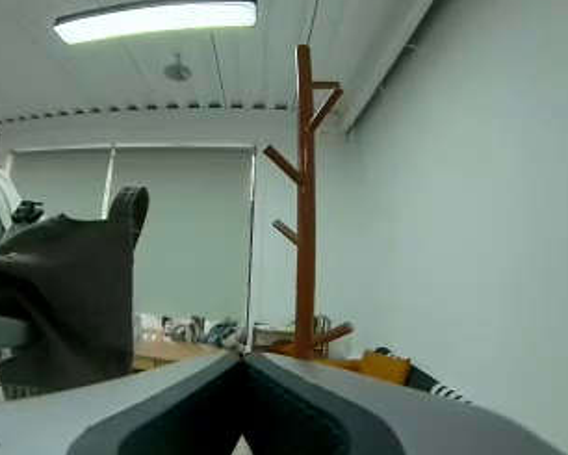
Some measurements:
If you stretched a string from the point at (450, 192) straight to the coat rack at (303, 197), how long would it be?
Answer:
Somewhere around 1.30 m.
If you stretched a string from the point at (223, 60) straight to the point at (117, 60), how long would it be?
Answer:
Somewhere around 0.89 m.
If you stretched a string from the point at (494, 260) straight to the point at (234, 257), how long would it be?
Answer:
Somewhere around 2.21 m.
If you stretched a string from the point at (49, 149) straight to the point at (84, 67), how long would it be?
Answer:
Somewhere around 1.44 m.
